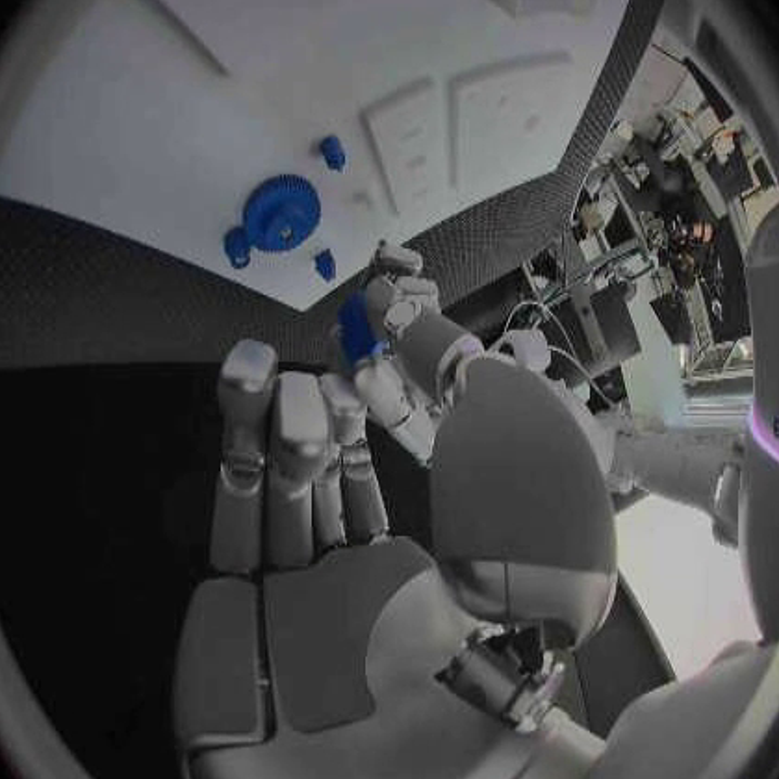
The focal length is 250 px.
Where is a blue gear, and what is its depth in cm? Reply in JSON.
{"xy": [282, 217], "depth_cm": 15.3}
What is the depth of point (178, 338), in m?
0.227
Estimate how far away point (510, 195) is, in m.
0.275
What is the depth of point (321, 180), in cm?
16.0
